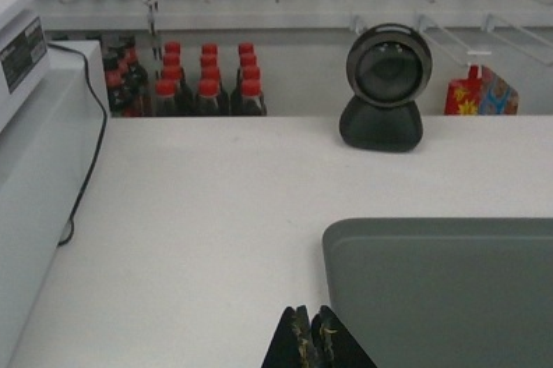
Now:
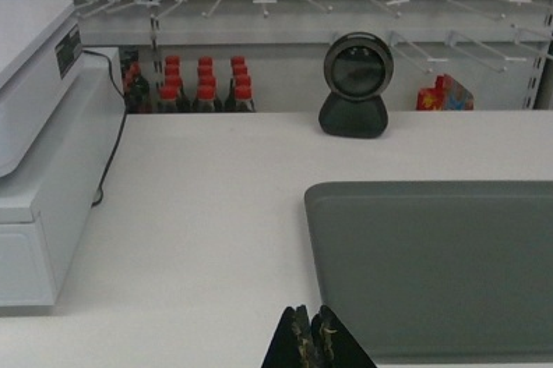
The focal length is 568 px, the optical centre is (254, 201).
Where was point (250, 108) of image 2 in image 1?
[259, 105]
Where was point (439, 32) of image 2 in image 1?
[475, 16]
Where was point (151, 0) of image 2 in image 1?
out of view
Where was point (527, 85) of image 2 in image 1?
out of view
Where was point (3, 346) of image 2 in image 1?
out of view
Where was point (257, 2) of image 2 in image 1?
out of view
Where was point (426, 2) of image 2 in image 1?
out of view
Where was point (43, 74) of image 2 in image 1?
out of view
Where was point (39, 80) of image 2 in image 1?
out of view
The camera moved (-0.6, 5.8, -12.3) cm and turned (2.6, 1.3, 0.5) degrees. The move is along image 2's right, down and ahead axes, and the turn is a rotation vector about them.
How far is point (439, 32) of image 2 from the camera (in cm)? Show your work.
Same point in image 1: (475, 16)
Lens distortion: small
Without the rotation = (475, 16) rotated by (-2.6, -1.3, -0.5) degrees = (456, 44)
Parallax in x = 456 - 439 = 17 px
Pixels from centre = 456 - 254 = 202 px
Depth = (focal length × move right - pixels from centre × move ahead) / parallax = (568 × (-0.6) - 202 × (-12.3)) / 17 = (-340.8 - (-2484.6)) / 17 = 2143.8 / 17 = 126.1 cm
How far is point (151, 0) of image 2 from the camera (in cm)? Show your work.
Same point in image 1: out of view, so can't triangulate
Estimated depth ≈ 117.7 cm
